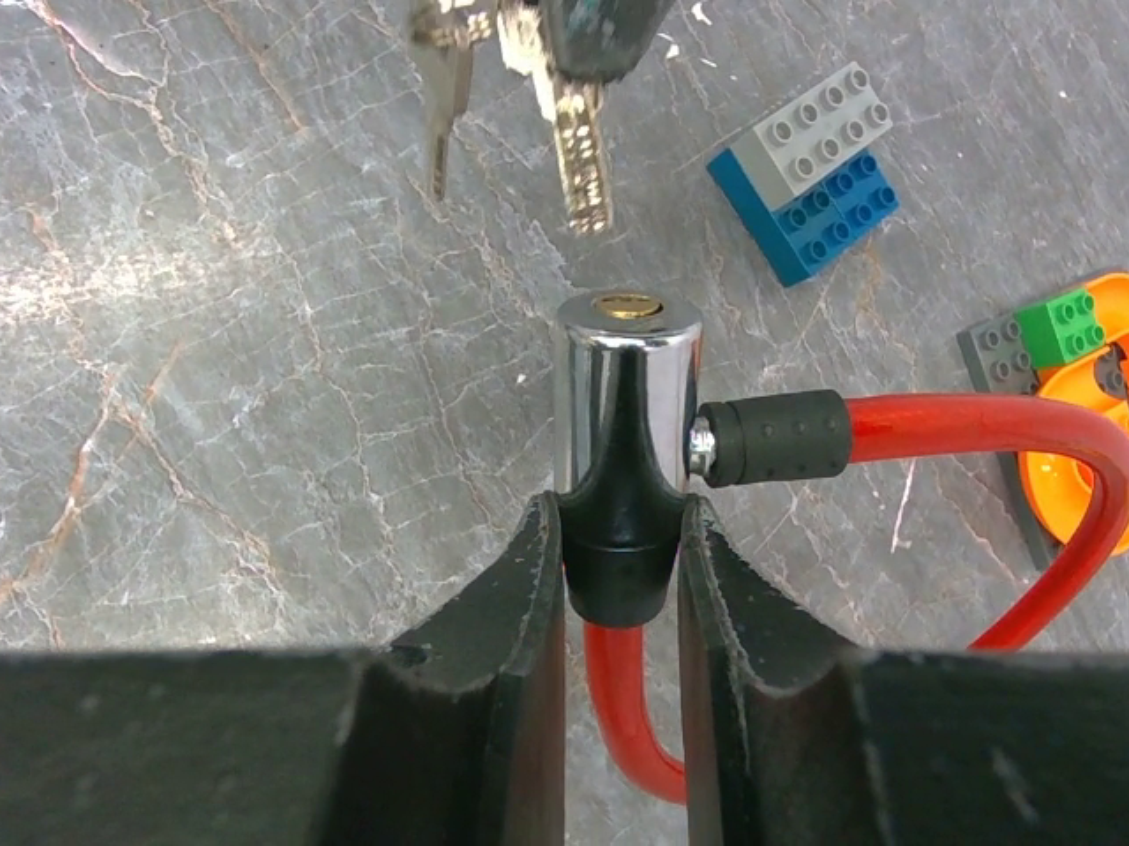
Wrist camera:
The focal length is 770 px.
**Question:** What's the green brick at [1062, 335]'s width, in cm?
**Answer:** 3.5 cm

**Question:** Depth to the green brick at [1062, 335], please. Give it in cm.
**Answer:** 36.6 cm

